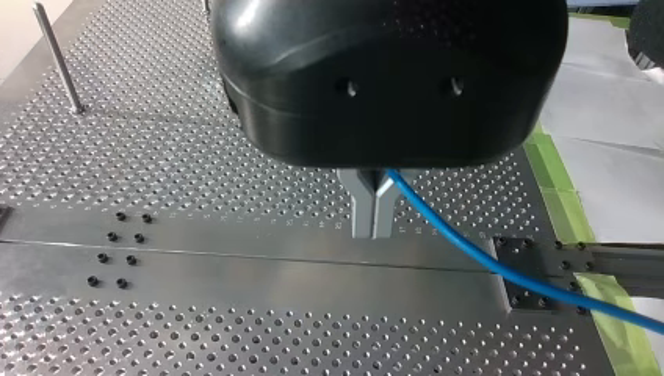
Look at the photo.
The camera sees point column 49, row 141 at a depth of 0.64 m.
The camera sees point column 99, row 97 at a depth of 0.71 m.
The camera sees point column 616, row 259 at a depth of 0.59 m.
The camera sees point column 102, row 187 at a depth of 0.59 m.
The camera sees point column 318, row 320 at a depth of 0.50 m.
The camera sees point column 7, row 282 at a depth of 0.49 m.
